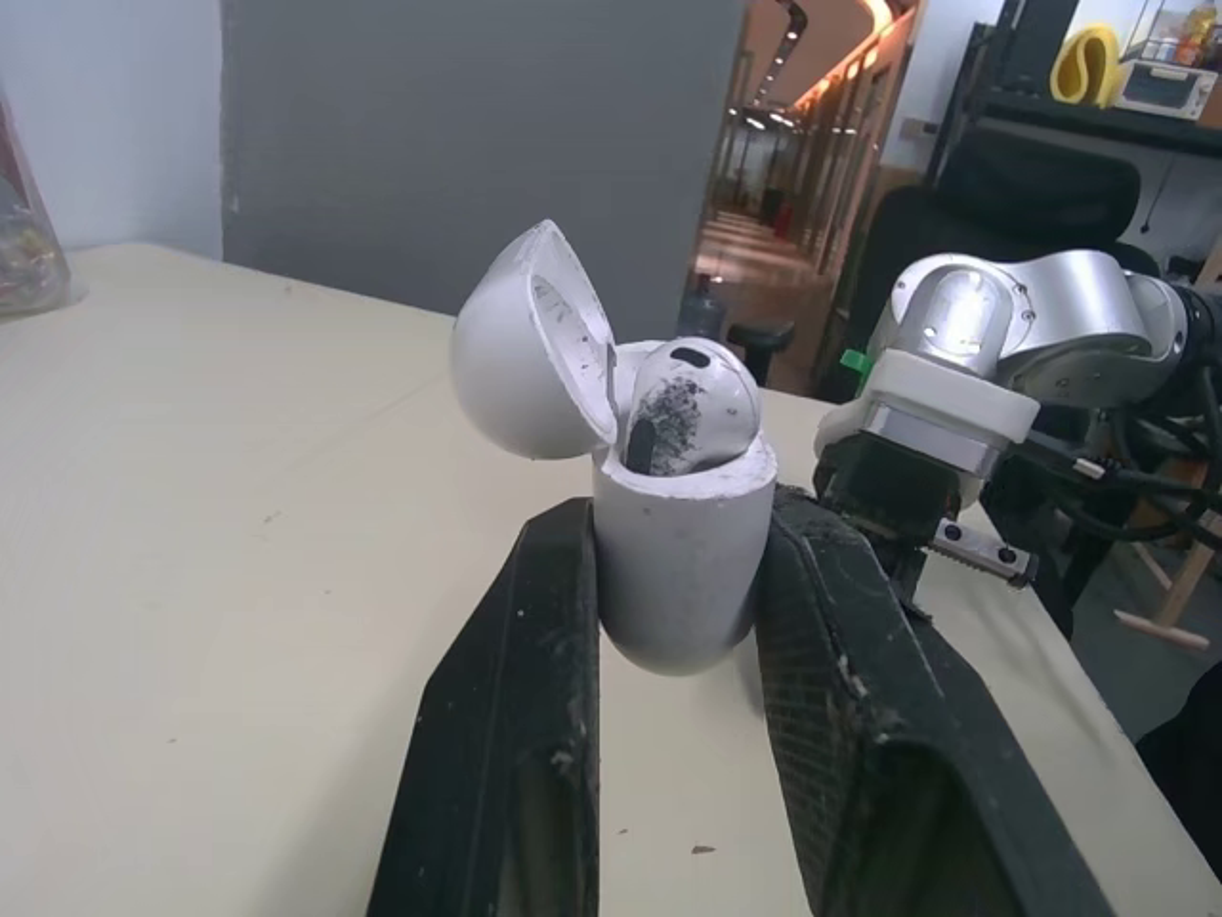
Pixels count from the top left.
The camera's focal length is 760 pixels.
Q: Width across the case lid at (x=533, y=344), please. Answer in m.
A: 0.018 m
